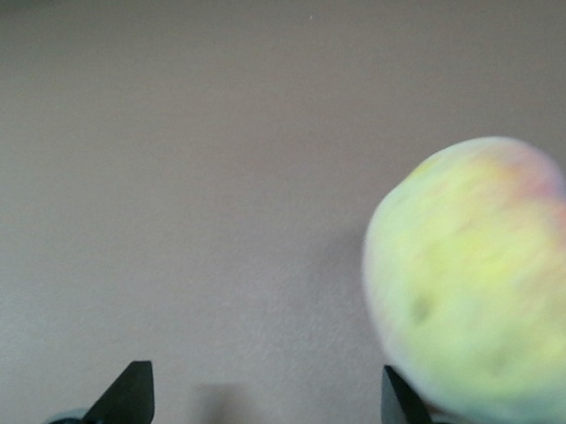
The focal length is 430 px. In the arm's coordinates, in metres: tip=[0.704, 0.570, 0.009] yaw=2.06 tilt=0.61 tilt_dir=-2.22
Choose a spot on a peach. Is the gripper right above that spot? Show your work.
Peach: pixel (505, 286)
Where the gripper would land: (272, 376)
Offset right in the image ≈ 0.082 m
Offset up in the image ≈ 0.018 m
Image right, in the arm's axes = (cos(yaw), sin(yaw)) = (cos(2.06), sin(2.06)) = (-0.470, 0.883)
Image up, in the arm's axes = (-sin(yaw), cos(yaw)) = (-0.883, -0.470)
Move = offset right × image right + offset up × image up = 0.082 × (-0.470, 0.883) + 0.018 × (-0.883, -0.470) = (-0.054, 0.064) m
Target = tip + move = (0.704, 0.570) + (-0.054, 0.064) = (0.650, 0.634) m
Length of the move = √((-0.054)² + 0.064²) = 0.084 m
Lined up (within 0.02 m)? 0.084 ≥ 0.02, so no
